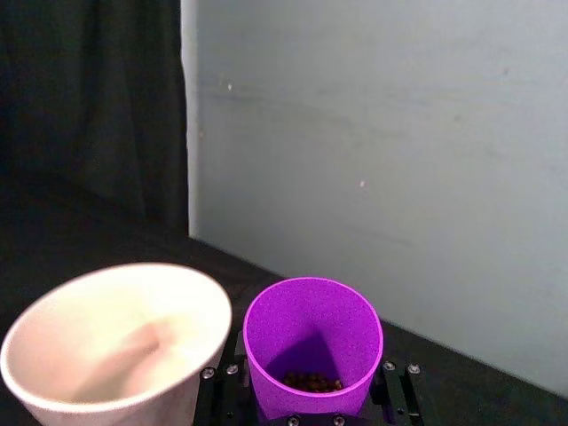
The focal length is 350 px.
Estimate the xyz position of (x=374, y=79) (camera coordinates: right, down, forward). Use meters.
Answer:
(0.155, -0.229, 0.595)

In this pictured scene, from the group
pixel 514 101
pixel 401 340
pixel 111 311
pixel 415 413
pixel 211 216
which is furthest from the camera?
pixel 211 216

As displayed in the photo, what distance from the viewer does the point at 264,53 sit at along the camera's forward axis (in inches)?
27.31

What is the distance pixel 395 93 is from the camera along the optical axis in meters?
0.584

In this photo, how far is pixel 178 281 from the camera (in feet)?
0.935

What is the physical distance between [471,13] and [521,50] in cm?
8.7

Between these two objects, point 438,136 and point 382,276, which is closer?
point 438,136

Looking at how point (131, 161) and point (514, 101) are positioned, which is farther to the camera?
point (131, 161)

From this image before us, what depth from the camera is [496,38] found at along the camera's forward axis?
19.32 inches

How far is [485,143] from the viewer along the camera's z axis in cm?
53.6

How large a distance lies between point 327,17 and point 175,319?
0.560m

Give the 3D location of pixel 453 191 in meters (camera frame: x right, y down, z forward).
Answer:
(0.284, -0.037, 0.584)

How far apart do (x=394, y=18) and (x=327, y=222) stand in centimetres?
38.7

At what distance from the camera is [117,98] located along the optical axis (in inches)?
29.61

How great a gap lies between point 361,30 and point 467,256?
1.404 ft

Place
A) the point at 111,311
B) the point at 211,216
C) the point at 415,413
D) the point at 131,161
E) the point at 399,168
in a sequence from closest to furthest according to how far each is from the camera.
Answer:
the point at 415,413 < the point at 111,311 < the point at 399,168 < the point at 131,161 < the point at 211,216

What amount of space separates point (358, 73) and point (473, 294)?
44.4 centimetres

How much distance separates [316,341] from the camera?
0.529ft

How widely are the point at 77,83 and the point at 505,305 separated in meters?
0.916

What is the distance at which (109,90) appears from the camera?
0.739 m

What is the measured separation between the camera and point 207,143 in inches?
33.45

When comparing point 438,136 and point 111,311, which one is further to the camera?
point 438,136

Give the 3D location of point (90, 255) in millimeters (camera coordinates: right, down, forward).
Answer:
(-243, 53, 438)
